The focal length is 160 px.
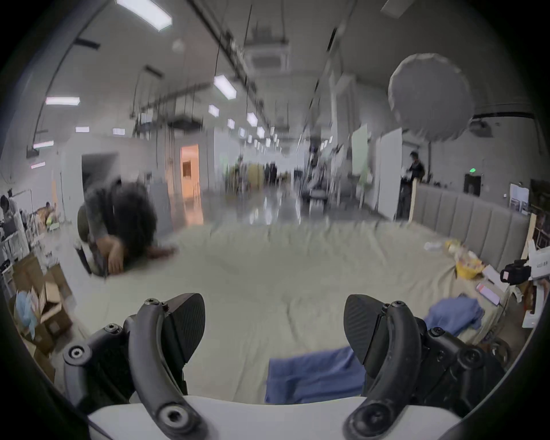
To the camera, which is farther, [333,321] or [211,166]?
[211,166]

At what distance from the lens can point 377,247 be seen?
0.770 meters

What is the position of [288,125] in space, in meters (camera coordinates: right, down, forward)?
(0.592, -4.414, 6.761)

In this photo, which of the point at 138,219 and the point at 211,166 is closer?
the point at 138,219

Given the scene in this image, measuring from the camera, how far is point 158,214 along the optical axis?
7.046 ft

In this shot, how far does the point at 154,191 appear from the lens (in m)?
2.010

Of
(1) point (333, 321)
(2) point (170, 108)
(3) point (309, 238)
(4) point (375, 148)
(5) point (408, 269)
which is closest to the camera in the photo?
(1) point (333, 321)

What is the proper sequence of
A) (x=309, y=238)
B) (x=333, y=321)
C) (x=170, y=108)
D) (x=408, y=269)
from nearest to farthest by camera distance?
1. (x=333, y=321)
2. (x=408, y=269)
3. (x=309, y=238)
4. (x=170, y=108)

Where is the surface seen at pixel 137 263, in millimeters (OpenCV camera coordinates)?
(-690, 214, 608)

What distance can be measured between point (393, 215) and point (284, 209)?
8.253 ft

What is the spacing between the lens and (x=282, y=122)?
6.719m

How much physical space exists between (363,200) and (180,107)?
7.973m

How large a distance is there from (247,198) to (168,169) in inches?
170.11

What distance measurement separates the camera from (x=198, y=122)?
5.928 m

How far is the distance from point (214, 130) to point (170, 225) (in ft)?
18.785

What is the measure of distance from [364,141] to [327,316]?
4421mm

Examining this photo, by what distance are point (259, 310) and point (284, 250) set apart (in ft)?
1.306

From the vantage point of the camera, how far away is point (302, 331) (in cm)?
34.9

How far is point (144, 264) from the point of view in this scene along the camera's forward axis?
0.612 metres

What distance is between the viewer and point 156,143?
18.484ft

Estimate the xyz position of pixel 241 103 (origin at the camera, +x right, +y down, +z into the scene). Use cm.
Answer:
(-154.2, -536.3, 614.3)

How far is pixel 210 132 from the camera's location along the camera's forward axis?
621.9cm
